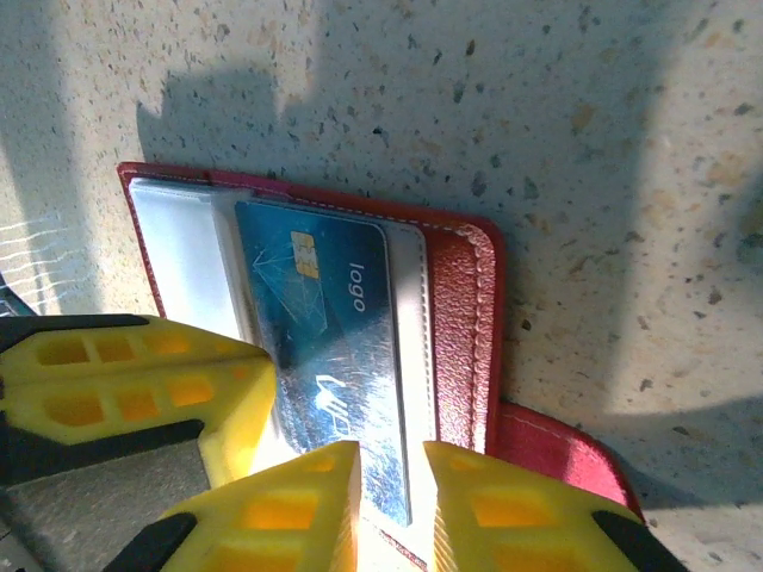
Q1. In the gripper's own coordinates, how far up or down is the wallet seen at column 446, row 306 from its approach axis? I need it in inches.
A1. Move 1.2 inches up.

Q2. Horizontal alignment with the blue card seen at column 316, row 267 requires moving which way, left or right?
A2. Left for the blue card seen at column 316, row 267.

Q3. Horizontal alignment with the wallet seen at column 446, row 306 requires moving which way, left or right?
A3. Right for the wallet seen at column 446, row 306.

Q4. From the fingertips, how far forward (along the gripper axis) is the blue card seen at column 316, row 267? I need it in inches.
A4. I'd say 1.3 inches.

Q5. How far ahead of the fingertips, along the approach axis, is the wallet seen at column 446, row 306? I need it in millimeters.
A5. About 11 millimeters along the axis.

